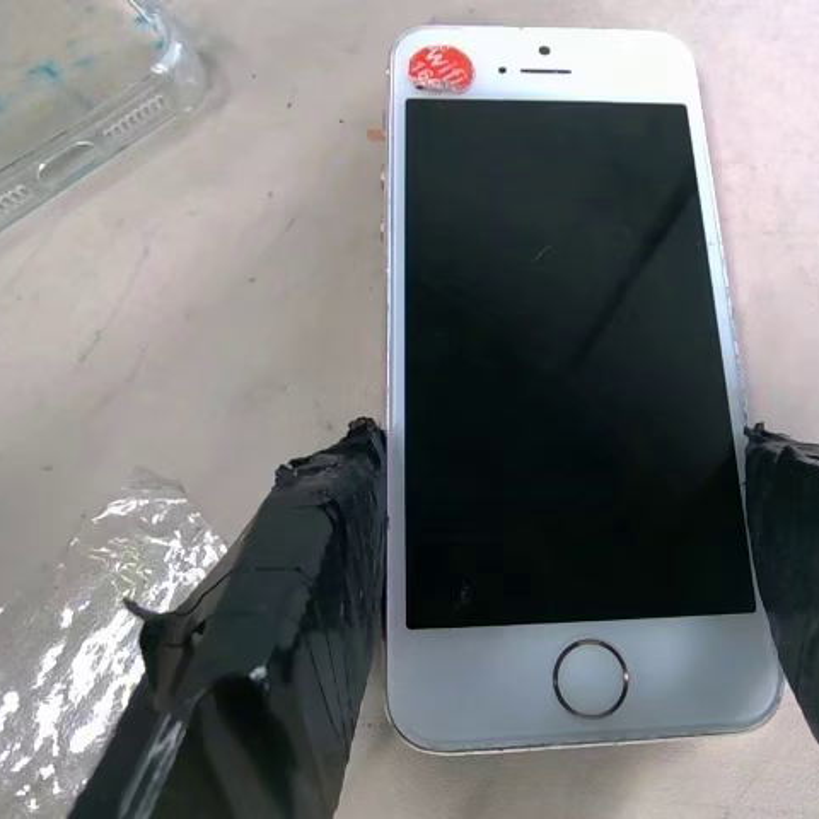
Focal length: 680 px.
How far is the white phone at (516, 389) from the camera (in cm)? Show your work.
Real size: about 5.3 cm
Edge pixels: (388, 389), (741, 389)
Size in pixels = 741 - 388 = 353 px
Distance = focal length * real size / size in pixels = 680 * 5.3 / 353 = 10.2 cm
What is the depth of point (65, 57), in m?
0.12
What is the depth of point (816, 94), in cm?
13.4
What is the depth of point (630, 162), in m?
0.12
